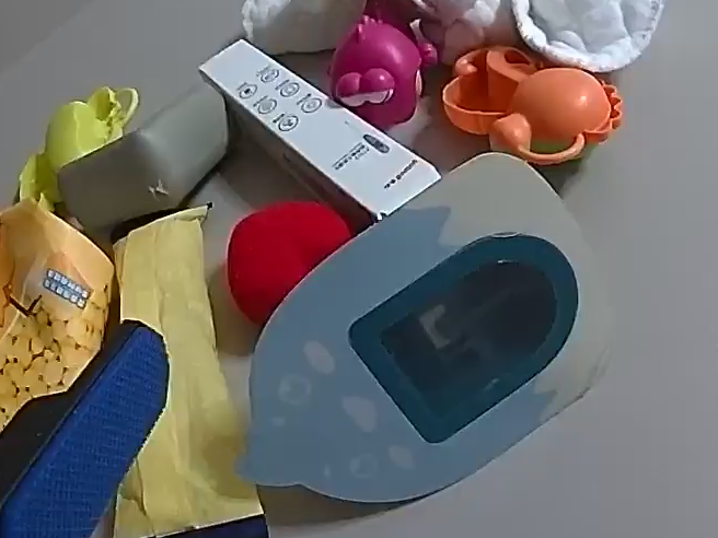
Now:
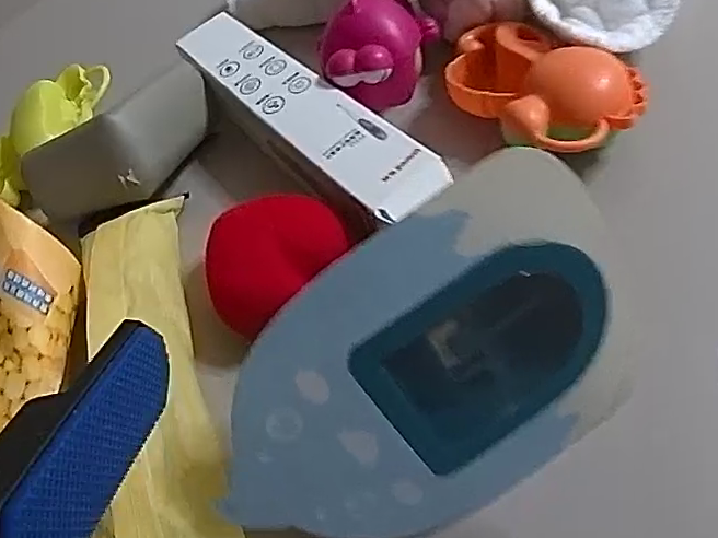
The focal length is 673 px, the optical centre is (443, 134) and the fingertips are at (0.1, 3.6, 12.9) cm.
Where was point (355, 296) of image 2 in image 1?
[353, 279]
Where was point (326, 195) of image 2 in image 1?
[334, 201]
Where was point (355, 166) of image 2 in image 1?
[360, 176]
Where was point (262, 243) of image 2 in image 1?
[277, 243]
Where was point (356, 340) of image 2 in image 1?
[356, 316]
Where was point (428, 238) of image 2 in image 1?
[415, 230]
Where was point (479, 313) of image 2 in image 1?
[463, 298]
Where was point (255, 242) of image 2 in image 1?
[271, 242]
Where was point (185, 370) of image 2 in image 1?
[206, 356]
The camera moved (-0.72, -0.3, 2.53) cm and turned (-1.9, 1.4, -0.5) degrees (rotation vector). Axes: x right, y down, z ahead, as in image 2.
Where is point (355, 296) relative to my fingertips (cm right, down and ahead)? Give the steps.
Match in image 1: (353, 279)
Lens distortion: small
Corrected for the turn = (353, 279) rotated by (1.9, -1.4, 0.5) degrees = (336, 255)
Shift in y = 255 - 296 = -41 px
Pixels from centre = 255 - 134 = 121 px
Depth = (focal length * move down - pixels from centre * move ahead) / shift = (673 * (-0.3) - 121 * 2.53) / (-41) = (-201.9 - 306.13) / (-41) = -508.03 / (-41) = 12.4 cm
Right of the camera = (x - centre x) * depth / focal length = (355 - 443) * 12.4 / 673 = -1.6 cm
Down from the camera = (y - centre y) * depth / focal length = (296 - 134) * 12.4 / 673 = 3.0 cm
From the fingertips = (right, down, depth) - fingertips = (-1.6, 3.0, 12.4) - (0.1, 3.6, 12.9) = (-1.7, -0.6, -0.5) cm
Is that point where the fingertips would close? yes
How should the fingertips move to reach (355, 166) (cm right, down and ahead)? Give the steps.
Match in image 1: (360, 176)
Lens distortion: small
Corrected for the turn = (360, 176) rotated by (1.9, -1.4, 0.5) degrees = (343, 153)
Shift in y = 153 - 166 = -13 px
Pixels from centre = 153 - 134 = 19 px
Depth = (focal length * move down - pixels from centre * move ahead) / shift = (673 * (-0.3) - 19 * 2.53) / (-13) = (-201.9 - 48.07) / (-13) = -249.97 / (-13) = 19.2 cm
Right of the camera = (x - centre x) * depth / focal length = (355 - 443) * 19.2 / 673 = -2.5 cm
Down from the camera = (y - centre y) * depth / focal length = (166 - 134) * 19.2 / 673 = 0.9 cm
From the fingertips = (right, down, depth) - fingertips = (-2.5, 0.9, 19.2) - (0.1, 3.6, 12.9) = (-2.6, -2.7, 6.3) cm
Is that point where the fingertips would close? no
